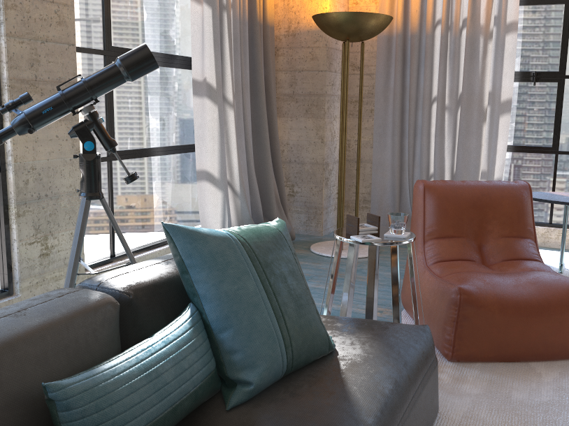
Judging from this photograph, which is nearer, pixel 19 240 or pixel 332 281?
pixel 332 281

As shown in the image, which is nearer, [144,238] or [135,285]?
[135,285]

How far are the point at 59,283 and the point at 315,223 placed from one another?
2.61m

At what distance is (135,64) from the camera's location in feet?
8.65

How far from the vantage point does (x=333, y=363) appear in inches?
73.1

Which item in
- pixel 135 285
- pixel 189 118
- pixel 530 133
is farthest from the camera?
pixel 530 133

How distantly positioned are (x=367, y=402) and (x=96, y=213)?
2527mm

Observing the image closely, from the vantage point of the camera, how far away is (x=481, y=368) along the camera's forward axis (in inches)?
109

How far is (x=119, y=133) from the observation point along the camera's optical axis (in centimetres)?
388

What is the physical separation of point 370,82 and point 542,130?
1.56 m

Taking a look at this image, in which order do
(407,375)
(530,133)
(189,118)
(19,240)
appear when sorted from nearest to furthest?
(407,375) < (19,240) < (189,118) < (530,133)

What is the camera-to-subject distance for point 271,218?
195 inches

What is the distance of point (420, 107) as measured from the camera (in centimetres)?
537

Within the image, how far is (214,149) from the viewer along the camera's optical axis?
4.44 m

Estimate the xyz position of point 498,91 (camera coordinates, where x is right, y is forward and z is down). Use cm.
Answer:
(175, 501, -100)

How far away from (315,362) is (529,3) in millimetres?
4332

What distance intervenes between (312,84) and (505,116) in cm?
164

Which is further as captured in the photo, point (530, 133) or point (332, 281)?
point (530, 133)

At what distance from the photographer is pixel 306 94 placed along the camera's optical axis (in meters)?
5.41

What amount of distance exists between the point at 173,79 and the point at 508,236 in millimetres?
2461

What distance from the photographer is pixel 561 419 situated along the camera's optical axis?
2.30 meters

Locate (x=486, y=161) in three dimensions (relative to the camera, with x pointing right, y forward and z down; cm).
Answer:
(171, 518, -44)

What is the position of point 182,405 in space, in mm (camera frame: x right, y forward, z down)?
(-241, 1476, 455)
